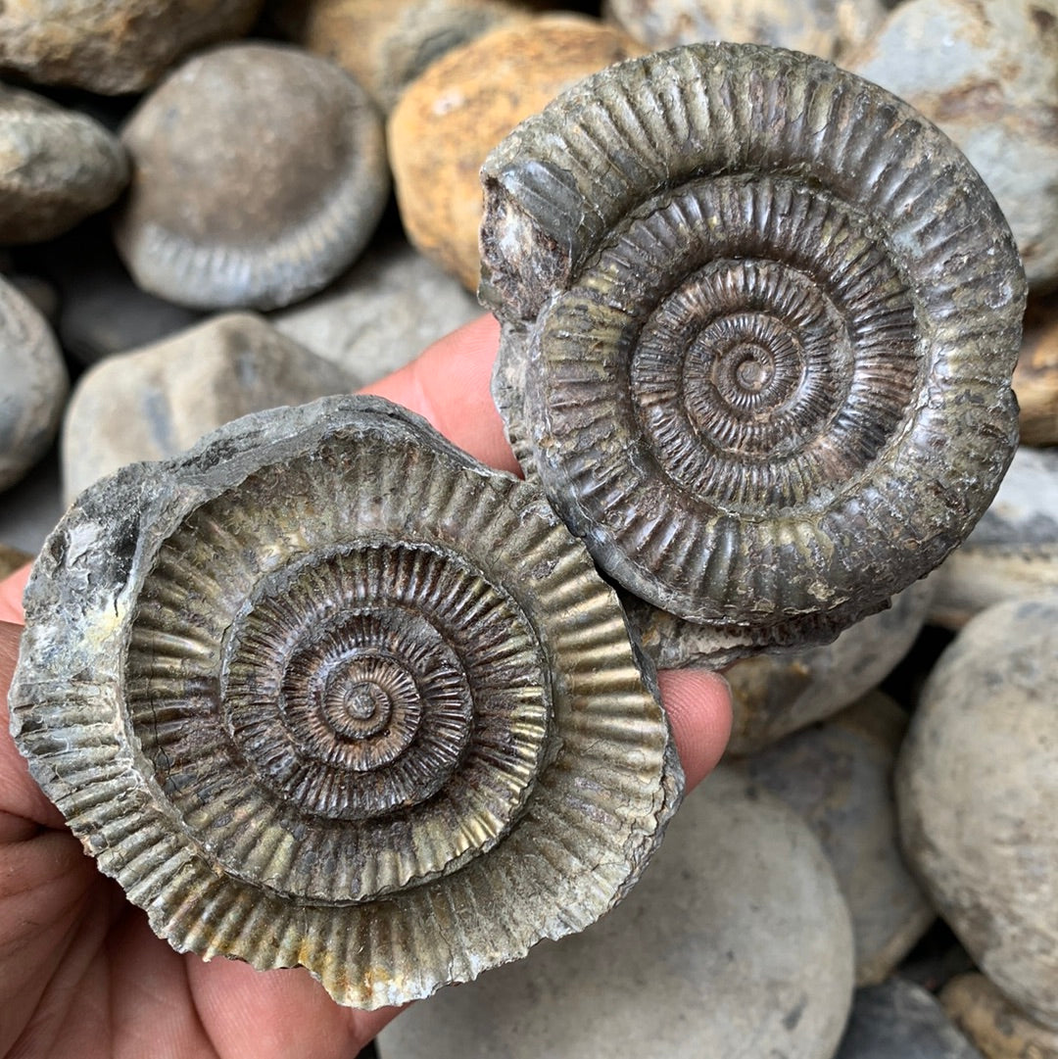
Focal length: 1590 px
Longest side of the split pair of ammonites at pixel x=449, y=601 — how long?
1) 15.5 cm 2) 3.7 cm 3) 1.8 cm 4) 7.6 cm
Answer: 1
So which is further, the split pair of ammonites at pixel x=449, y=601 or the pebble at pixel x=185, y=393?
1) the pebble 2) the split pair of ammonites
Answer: 1
